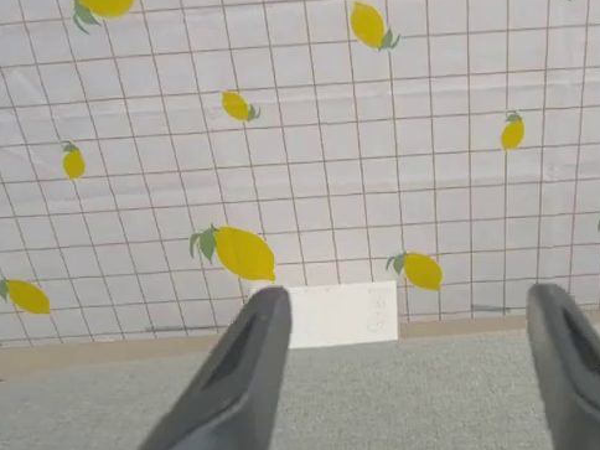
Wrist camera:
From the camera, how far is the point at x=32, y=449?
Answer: 34.5 cm
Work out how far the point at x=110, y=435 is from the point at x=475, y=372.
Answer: 20.5 cm
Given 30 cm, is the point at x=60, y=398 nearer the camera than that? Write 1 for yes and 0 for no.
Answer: 0
